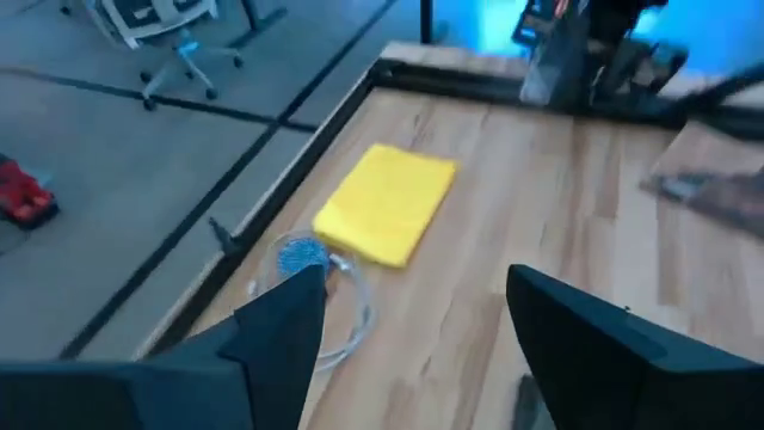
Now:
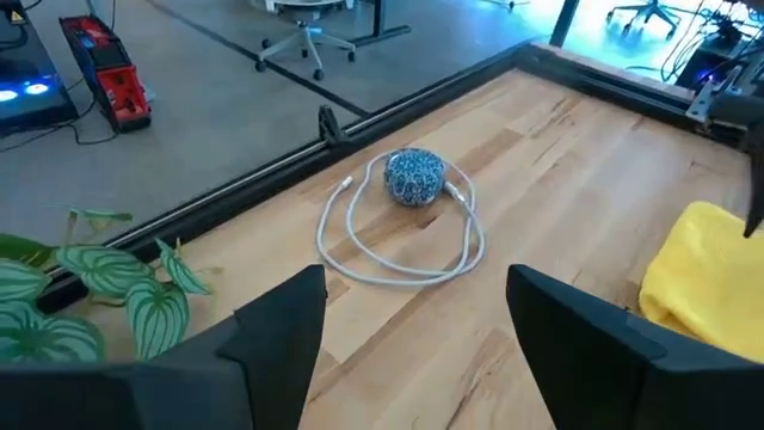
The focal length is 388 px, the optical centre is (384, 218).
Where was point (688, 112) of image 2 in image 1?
[523, 93]
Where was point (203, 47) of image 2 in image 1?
[80, 102]
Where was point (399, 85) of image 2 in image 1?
[295, 76]
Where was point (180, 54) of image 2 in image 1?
[58, 119]
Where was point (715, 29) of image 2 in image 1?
out of view
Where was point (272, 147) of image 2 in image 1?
[194, 187]
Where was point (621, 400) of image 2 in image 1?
on the gripper
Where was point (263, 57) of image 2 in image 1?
[148, 94]
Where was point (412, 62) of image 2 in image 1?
[300, 46]
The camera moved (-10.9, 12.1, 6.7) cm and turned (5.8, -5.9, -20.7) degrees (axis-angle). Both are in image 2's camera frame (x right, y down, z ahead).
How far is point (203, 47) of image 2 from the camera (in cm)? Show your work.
Match in image 1: (80, 102)
Lens distortion: small
With the camera's turn undone = (80, 102) rotated by (-5.8, 5.9, 20.7) degrees = (195, 66)
Parallax in y = 66 − 47 = 19 px
Pixels from centre = 66 − 218 = -152 px
Depth = (focal length × move down − pixels from centre × move ahead) / parallax = (388 × 12.1 − (-152) × 6.7) / 19 = (4694.8 − (-1018.4)) / 19 = 5713.2 / 19 = 300.7 cm
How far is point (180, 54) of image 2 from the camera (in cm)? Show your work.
Match in image 1: (58, 119)
Lens distortion: small
With the camera's turn undone = (58, 119) rotated by (-5.8, 5.9, 20.7) degrees = (171, 74)
Parallax in y = 74 − 54 = 20 px
Pixels from centre = 74 − 218 = -144 px
Depth = (focal length × move down − pixels from centre × move ahead) / parallax = (388 × 12.1 − (-144) × 6.7) / 20 = (4694.8 − (-964.8)) / 20 = 5659.6 / 20 = 283.0 cm
